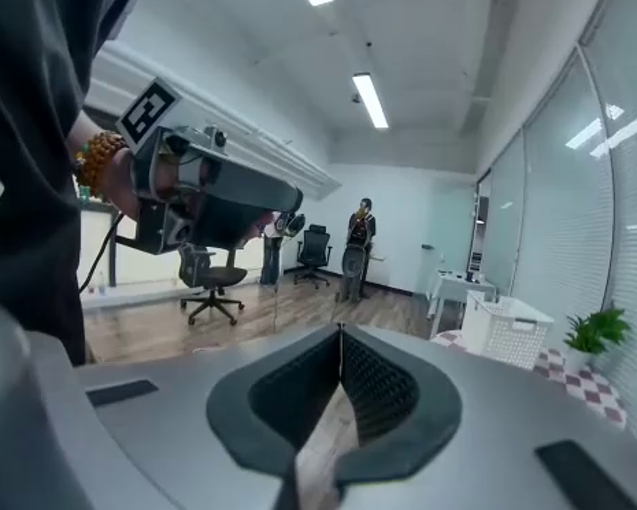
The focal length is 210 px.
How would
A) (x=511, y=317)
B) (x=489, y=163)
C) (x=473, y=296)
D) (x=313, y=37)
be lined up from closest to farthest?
(x=511, y=317) < (x=473, y=296) < (x=313, y=37) < (x=489, y=163)

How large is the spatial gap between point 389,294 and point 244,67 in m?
4.421

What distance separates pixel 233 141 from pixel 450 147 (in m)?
3.917

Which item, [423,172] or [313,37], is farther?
[423,172]

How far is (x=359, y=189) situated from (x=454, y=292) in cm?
293.6

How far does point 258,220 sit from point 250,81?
320.4 cm

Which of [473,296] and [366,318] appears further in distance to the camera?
[366,318]

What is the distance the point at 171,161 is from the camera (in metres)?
0.152

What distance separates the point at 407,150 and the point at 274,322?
3.962 meters

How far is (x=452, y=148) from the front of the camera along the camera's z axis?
323.9cm

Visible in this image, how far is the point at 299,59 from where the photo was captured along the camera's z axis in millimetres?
2246

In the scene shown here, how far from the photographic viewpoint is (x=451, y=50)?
147.3cm

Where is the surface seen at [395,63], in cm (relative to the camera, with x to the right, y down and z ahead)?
(100.0, -262.3, 201.0)

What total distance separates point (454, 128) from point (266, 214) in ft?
15.244

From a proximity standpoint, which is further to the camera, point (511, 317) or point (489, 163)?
point (489, 163)

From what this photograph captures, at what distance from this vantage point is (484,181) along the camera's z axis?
2.853 metres

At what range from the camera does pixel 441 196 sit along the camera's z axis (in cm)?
341.7

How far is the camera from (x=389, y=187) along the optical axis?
3.890 metres

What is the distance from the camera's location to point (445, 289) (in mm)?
2023

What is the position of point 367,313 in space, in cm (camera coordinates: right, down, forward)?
(68.7, 84.3, 288.3)

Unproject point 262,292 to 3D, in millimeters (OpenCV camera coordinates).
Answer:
(-835, 565, 3088)

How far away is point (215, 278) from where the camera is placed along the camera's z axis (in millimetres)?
1944

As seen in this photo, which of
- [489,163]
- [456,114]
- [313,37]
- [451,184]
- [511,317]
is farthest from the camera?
[451,184]
